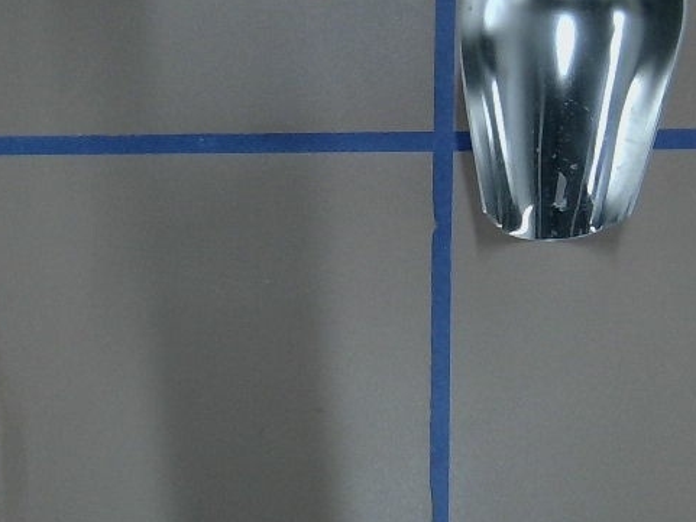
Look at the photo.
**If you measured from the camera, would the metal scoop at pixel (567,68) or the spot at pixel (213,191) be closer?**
The metal scoop at pixel (567,68).

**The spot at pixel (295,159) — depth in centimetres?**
34.4 cm.

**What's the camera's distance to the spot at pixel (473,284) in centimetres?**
33.8 cm.

